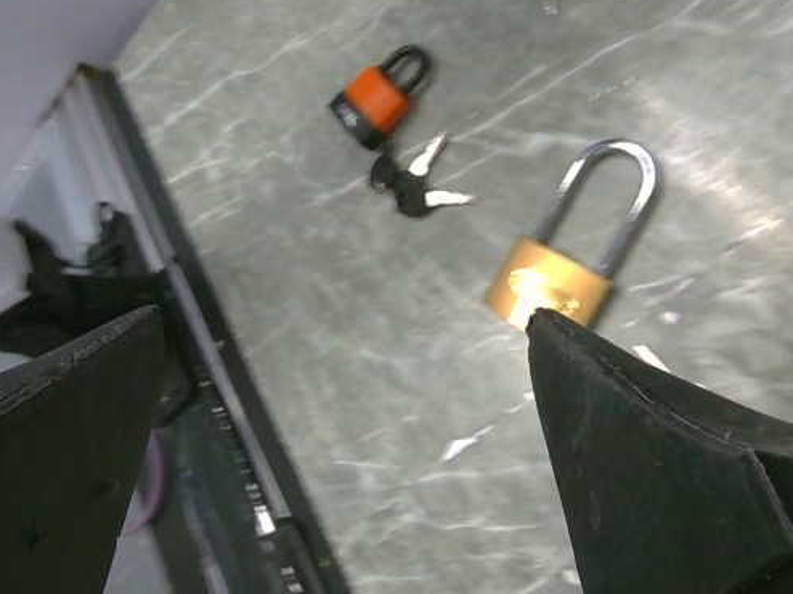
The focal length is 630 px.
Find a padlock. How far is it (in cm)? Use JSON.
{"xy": [540, 278], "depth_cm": 33.7}
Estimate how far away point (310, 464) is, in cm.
42.8
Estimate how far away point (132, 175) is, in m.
0.60
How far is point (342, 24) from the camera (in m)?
0.47
